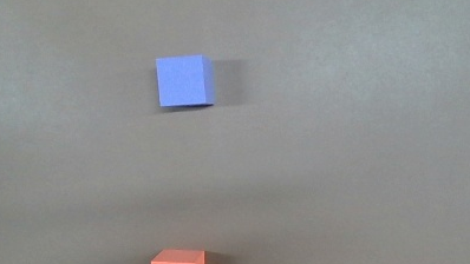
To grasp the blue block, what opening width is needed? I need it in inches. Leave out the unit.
2.7
